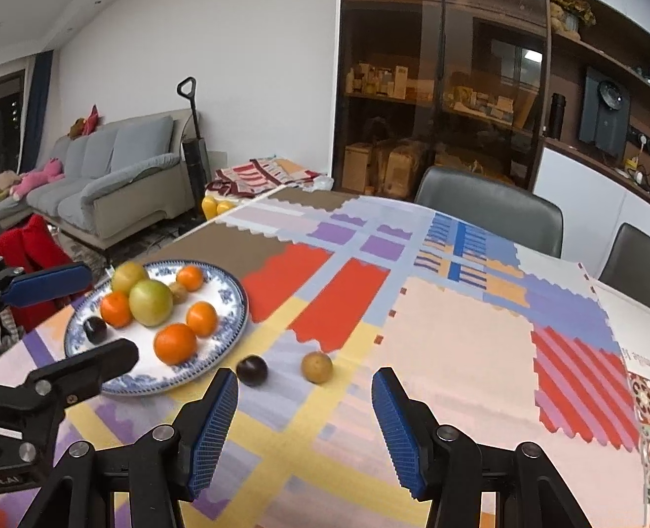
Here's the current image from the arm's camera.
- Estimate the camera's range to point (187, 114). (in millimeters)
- 1783 mm.
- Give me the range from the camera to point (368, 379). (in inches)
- About 10.2 in from the camera.
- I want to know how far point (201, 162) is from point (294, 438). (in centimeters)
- The distance is about 192.3 cm.
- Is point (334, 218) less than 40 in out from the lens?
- Yes.
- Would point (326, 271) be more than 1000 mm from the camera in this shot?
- No.
